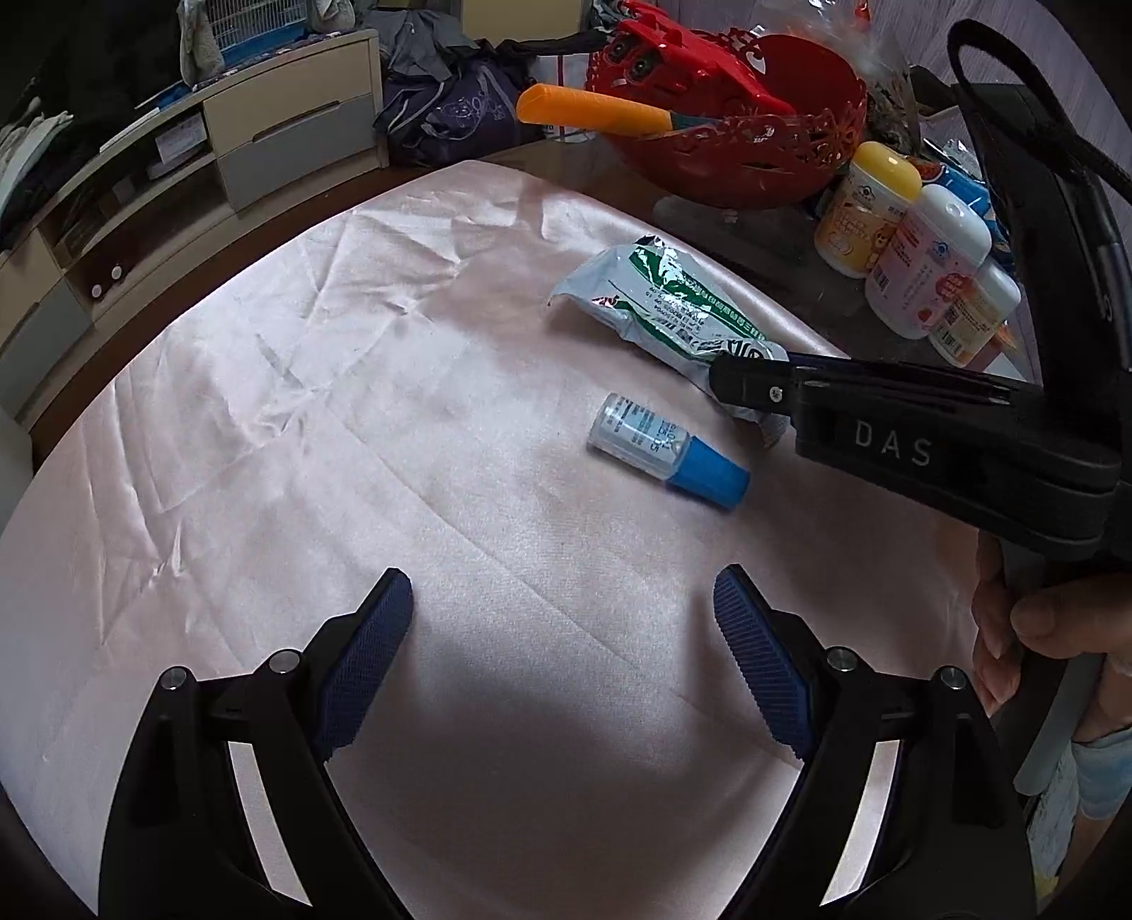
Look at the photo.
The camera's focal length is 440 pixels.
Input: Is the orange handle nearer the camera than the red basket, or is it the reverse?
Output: The orange handle.
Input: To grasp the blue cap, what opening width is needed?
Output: 1.6 centimetres.
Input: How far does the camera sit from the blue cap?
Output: 14.1 centimetres.
